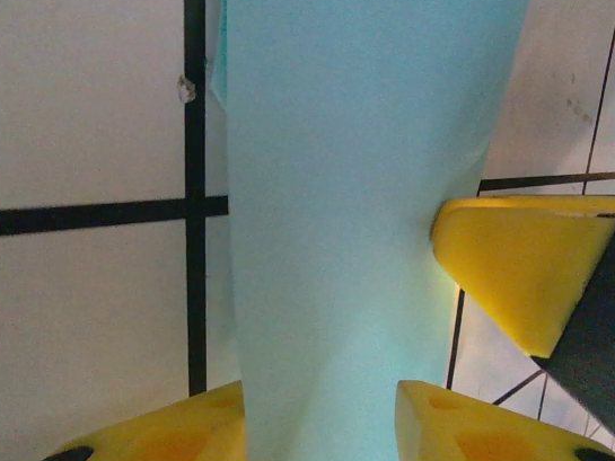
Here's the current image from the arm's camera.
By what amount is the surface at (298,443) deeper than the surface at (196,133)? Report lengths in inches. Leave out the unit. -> 1.3
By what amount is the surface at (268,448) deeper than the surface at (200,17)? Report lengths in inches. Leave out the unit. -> 1.2
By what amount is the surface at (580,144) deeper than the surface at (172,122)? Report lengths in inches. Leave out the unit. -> 4.6
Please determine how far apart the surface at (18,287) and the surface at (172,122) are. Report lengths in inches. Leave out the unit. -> 1.4
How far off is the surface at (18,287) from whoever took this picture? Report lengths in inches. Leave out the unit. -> 2.7
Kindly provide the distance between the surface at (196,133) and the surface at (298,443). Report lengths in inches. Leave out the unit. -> 3.3
